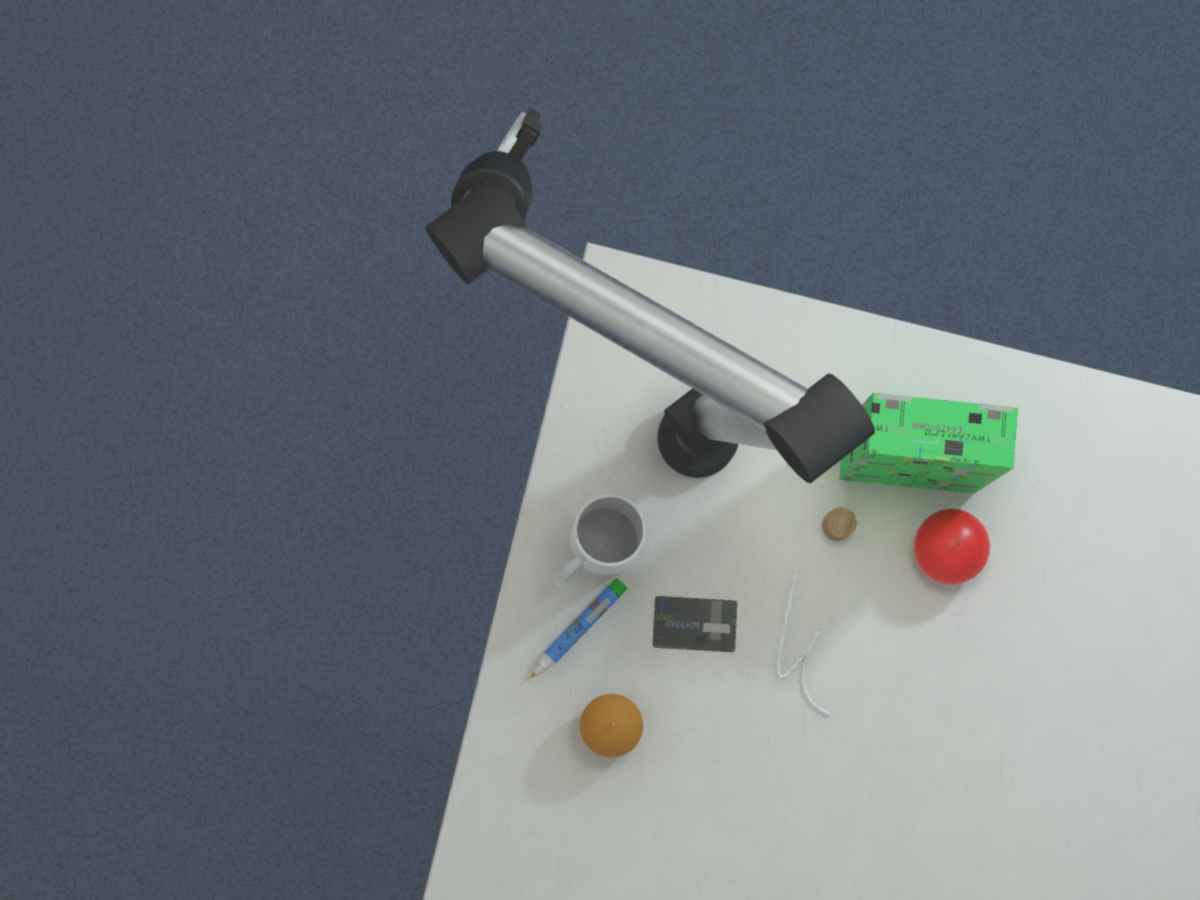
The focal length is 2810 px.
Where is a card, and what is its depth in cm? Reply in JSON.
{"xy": [694, 624], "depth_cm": 291.2}
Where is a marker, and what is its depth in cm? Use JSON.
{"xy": [581, 625], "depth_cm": 289.1}
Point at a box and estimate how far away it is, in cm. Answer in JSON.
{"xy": [933, 444], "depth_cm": 273.1}
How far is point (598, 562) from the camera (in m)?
2.810
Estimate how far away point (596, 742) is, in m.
2.841
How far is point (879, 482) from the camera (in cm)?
292.9
